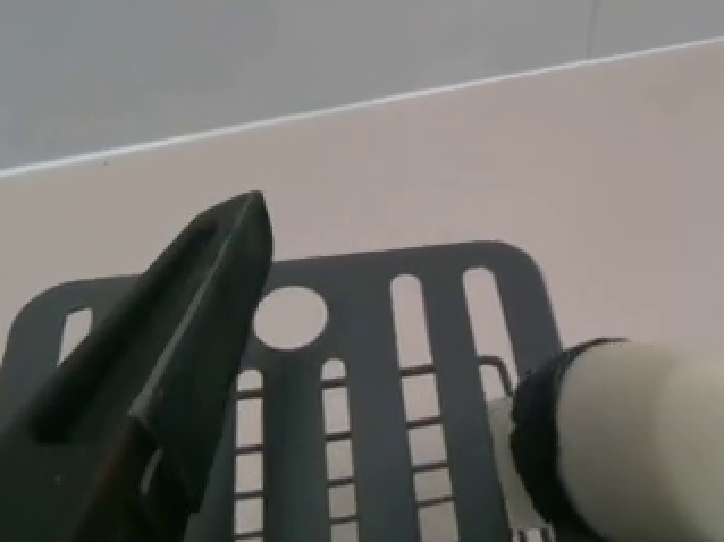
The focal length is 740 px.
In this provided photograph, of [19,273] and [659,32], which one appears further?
[659,32]

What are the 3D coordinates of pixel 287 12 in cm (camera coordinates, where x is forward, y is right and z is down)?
(52.1, -5.0, -17.8)

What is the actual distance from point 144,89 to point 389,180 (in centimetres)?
17.7

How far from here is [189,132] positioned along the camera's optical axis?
0.557m

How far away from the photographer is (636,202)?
480mm

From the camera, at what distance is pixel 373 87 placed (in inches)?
22.77

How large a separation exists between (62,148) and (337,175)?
18.7 centimetres

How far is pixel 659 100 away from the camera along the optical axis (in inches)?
22.75

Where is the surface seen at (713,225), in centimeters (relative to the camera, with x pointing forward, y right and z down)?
(45.9, 23.3, -3.0)

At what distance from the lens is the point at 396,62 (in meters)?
0.569

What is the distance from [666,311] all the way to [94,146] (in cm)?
39.7

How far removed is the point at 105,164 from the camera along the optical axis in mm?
537

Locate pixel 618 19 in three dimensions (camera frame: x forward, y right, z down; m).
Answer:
(0.600, 0.219, -0.216)

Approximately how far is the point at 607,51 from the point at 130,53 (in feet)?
1.256

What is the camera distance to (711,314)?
401mm

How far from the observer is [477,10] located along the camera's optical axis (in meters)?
0.558

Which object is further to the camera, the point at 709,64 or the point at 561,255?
the point at 709,64

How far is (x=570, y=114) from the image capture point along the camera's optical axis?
564 millimetres

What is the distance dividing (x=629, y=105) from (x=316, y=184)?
26.7cm

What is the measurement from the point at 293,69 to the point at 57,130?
0.162 m
